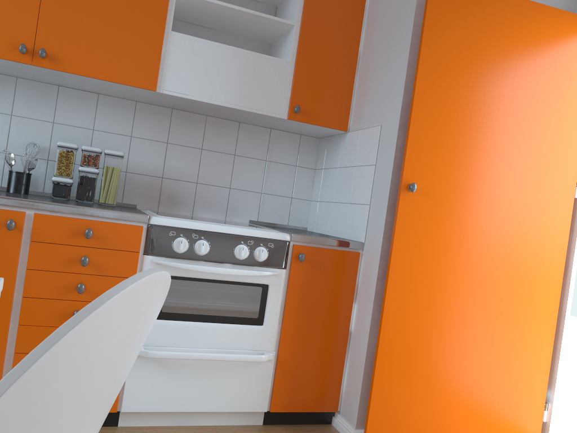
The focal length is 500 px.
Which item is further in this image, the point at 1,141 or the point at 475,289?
the point at 1,141

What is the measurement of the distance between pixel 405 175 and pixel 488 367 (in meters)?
0.94

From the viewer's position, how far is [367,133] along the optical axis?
2423 mm

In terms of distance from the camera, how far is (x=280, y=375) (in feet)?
7.23

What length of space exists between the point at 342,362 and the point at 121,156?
1.42 meters

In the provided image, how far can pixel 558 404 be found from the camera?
6.74 m

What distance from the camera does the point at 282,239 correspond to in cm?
218

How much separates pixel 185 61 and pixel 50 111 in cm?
73

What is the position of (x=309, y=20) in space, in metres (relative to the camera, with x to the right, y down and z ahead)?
(0.18, -0.95, 2.51)

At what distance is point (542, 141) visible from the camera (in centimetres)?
224

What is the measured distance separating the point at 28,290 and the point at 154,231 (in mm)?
502

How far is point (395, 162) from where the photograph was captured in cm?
218

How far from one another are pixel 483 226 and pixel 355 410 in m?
0.98

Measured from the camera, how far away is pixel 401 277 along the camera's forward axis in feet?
6.85

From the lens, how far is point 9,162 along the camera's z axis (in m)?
2.21

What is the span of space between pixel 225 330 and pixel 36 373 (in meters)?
1.78

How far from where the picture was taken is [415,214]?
6.86 ft

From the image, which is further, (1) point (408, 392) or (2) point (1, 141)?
(2) point (1, 141)

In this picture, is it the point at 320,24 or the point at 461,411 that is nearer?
the point at 461,411

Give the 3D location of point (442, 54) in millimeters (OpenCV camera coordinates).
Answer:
(708, -657, 2097)

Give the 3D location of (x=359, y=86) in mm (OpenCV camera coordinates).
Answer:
(444, -640, 2571)

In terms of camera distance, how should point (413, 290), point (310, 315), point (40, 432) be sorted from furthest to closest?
point (310, 315) → point (413, 290) → point (40, 432)

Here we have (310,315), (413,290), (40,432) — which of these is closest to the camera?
(40,432)
